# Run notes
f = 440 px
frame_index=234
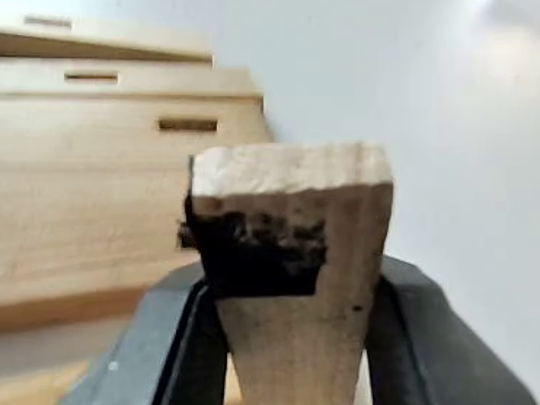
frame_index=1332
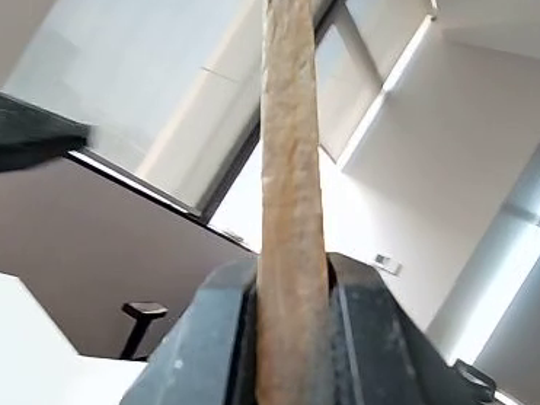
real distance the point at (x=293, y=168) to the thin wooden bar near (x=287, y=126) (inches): 0.4
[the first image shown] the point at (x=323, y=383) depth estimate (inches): 3.8
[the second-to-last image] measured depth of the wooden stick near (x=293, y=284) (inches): 3.0
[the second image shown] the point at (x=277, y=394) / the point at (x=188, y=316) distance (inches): 0.8
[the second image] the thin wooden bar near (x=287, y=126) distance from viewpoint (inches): 3.6
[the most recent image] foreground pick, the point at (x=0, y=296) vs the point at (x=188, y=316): point at (x=188, y=316)
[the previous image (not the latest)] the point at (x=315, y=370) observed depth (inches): 3.7
